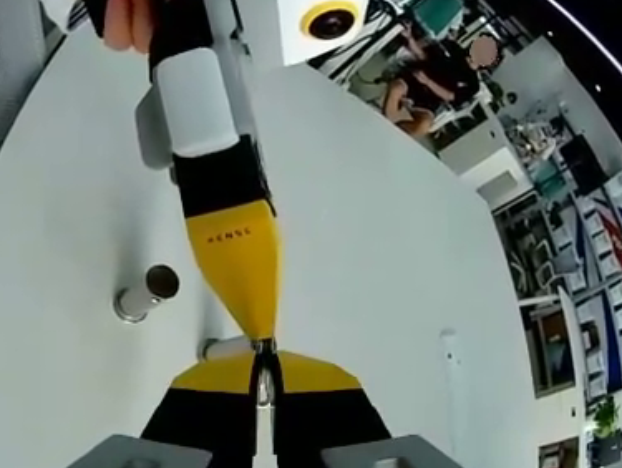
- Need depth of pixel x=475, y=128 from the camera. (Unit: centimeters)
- 324.5 cm
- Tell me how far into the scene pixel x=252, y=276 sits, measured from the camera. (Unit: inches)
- 4.2 in
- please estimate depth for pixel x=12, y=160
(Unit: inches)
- 7.1 in
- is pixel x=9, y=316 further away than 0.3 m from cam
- Nope
